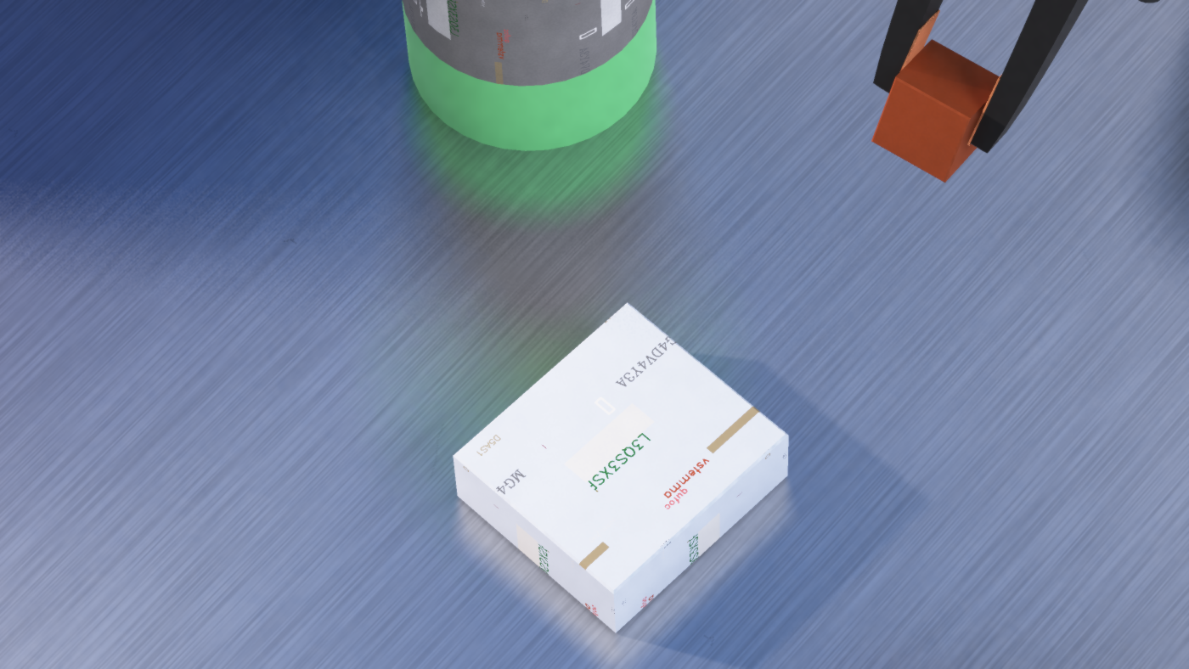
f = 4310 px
**Any idea how far point (626, 613) is from the cube @ (934, 110)?**
roughly 0.25 meters

**Which one is farther, camera-wise: point (467, 70) or the cube @ (934, 110)?**
Looks like point (467, 70).

**From where this photo was taken, how far away is point (577, 414)?**
1.42 meters or so.

**Does the box @ (622, 466) fall at a range of less than 3.3 meters from the camera? (yes/no)**
yes

**How far is point (583, 559) from where the picture was taken?**
Somewhere near 1.39 meters.

**If I'm looking through this camera, how far away is point (611, 624)?**
Looks like 1.40 meters.

**Tell me if point (587, 505) is nearer to the camera than 0.7 meters. (yes/no)**
no

